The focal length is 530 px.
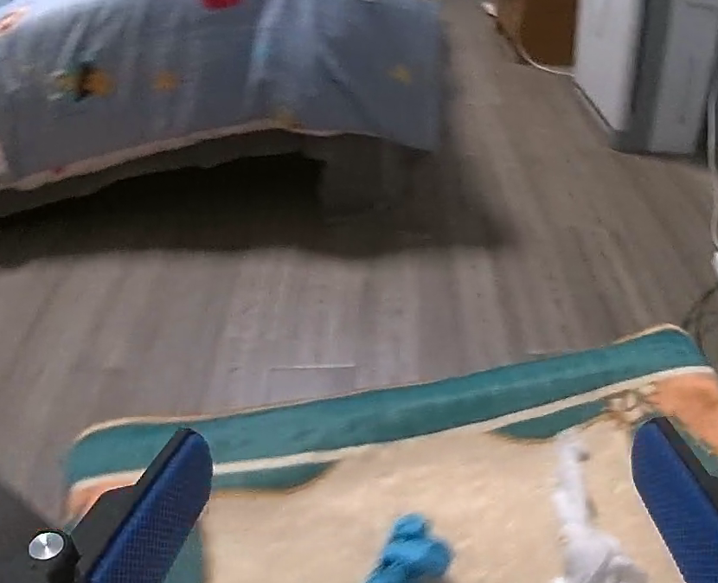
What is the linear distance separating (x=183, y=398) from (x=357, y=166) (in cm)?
49.8

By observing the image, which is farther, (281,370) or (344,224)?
(344,224)

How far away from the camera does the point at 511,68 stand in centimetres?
157.5

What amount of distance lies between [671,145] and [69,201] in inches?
57.74

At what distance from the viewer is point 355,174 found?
94.8 centimetres

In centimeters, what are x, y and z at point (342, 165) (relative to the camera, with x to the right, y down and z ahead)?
(-3.3, -22.4, 93.6)

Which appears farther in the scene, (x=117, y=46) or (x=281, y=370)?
(x=117, y=46)

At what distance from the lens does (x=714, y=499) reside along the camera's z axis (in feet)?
0.233

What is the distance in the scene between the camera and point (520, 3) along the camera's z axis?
1.476m

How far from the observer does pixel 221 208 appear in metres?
1.055

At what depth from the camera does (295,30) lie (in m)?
0.750

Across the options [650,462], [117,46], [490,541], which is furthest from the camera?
[117,46]

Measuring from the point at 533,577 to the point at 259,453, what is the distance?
0.649ft

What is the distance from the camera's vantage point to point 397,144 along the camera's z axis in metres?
0.848

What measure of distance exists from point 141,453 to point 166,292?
1.823ft

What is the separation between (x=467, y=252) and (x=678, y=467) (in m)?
0.815

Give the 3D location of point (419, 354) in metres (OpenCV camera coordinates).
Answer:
(0.082, 0.086, 0.728)

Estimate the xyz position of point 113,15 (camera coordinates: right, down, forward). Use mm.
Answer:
(-450, -480, 782)

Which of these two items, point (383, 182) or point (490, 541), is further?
point (383, 182)

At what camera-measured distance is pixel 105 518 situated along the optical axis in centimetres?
8.0

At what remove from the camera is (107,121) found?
0.867m

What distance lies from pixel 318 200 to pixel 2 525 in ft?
2.662

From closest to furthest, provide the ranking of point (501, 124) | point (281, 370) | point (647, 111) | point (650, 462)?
point (650, 462) → point (281, 370) → point (647, 111) → point (501, 124)
